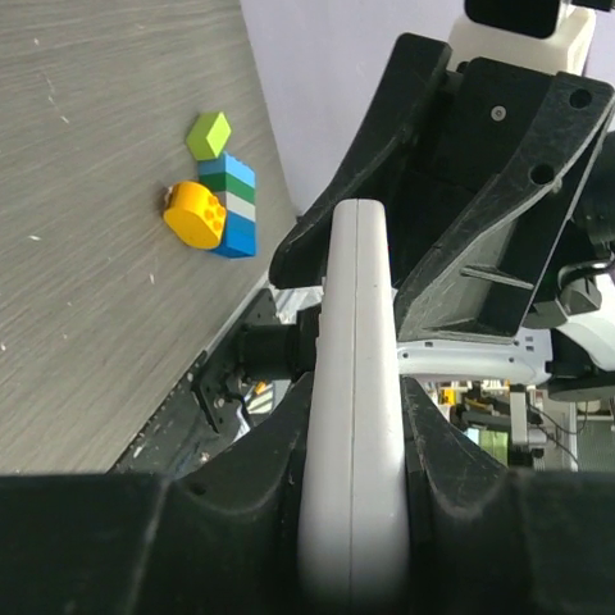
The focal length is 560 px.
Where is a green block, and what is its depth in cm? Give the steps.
Position in the image: (221, 182)
Edges: (200, 176), (254, 193)
Size in the image = √((254 - 200)² + (193 - 176)²) = 57 px
True size ≈ 6.2 cm
Depth = focal length · true size / size in the image = 560 · 6.2 / 57 = 60.9 cm
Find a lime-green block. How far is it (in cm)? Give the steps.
Position in the image: (205, 140)
Edges: (196, 159), (220, 112)
Size in the image = √((220 - 196)² + (159 - 112)²) = 53 px
True size ≈ 5.5 cm
Depth = focal length · true size / size in the image = 560 · 5.5 / 53 = 58.1 cm
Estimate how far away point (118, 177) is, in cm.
45.2
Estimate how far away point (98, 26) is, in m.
0.439
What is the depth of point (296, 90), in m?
0.752
